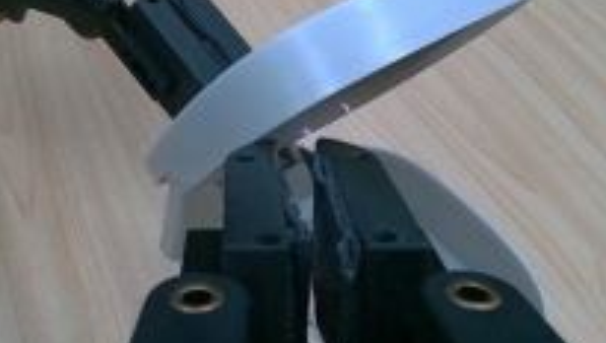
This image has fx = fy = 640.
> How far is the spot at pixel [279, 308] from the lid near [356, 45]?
Approx. 49 mm
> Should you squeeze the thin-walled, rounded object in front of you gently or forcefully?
Gently
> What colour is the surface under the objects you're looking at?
The surface is a light beige-brown.
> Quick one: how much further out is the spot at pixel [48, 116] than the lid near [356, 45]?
Approx. 192 mm
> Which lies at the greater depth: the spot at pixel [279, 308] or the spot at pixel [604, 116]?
The spot at pixel [604, 116]
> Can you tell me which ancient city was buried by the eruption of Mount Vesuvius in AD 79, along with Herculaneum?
Pompeii
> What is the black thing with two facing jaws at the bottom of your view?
It is my gripper.
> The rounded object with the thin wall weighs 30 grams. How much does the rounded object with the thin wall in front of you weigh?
It weighs 30 grams.
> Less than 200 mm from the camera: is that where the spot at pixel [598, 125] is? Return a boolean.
False
